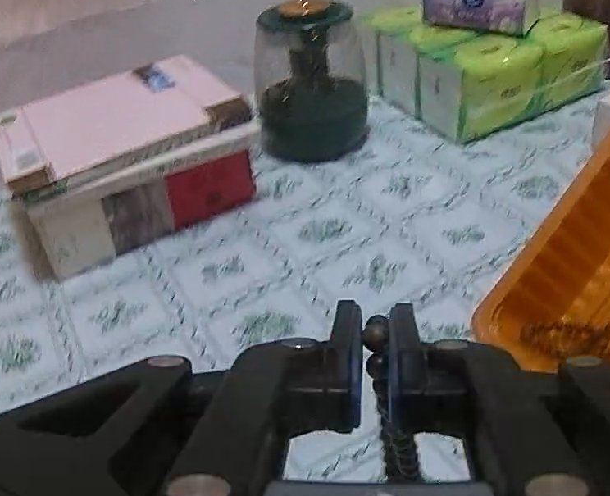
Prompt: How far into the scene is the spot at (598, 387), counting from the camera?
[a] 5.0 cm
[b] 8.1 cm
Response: b

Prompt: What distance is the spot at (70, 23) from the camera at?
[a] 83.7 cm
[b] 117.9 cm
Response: b

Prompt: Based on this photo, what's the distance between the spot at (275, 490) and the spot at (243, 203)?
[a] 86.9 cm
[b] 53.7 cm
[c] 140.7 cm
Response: b

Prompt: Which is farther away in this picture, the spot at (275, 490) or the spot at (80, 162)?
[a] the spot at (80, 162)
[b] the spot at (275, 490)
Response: a

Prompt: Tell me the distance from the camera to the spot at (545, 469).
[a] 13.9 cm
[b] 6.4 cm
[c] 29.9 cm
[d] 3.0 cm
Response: b

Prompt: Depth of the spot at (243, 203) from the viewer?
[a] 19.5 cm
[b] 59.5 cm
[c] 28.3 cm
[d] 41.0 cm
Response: b

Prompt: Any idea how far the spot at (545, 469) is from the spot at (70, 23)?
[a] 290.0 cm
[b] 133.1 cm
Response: b

